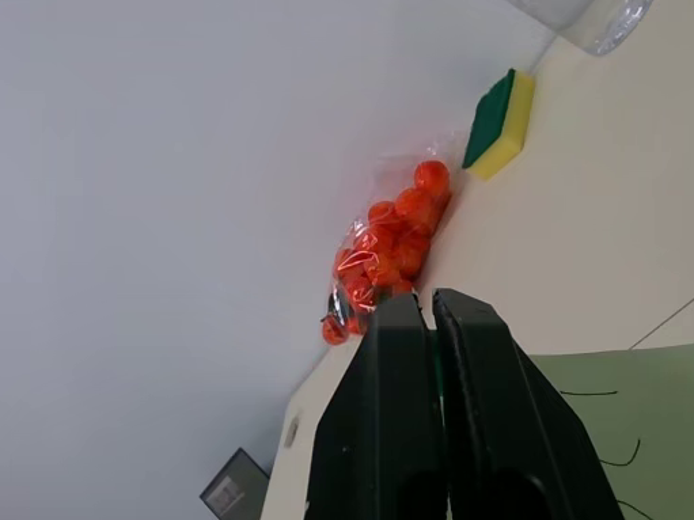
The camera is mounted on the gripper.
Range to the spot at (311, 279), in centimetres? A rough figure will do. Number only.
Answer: 79
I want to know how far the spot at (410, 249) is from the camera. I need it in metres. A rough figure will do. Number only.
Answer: 0.60
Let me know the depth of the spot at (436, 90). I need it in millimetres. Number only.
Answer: 601
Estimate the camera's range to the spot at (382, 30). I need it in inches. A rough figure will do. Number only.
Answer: 22
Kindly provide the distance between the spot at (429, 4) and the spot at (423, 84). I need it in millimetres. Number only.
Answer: 85
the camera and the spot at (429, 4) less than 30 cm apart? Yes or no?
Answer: no
